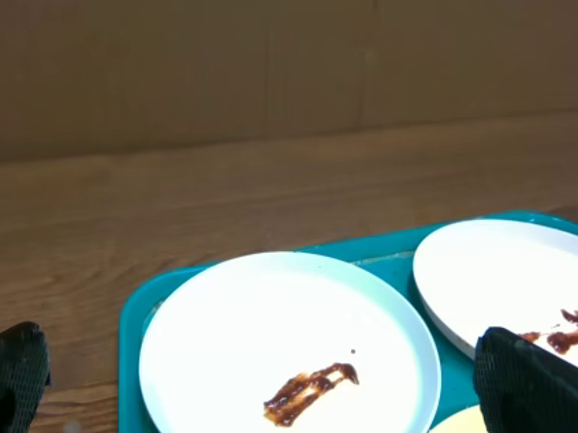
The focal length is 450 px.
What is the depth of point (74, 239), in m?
0.43
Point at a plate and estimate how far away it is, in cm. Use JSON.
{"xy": [282, 313], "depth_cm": 33.5}
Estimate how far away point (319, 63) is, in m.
0.60
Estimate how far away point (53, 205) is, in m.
0.48
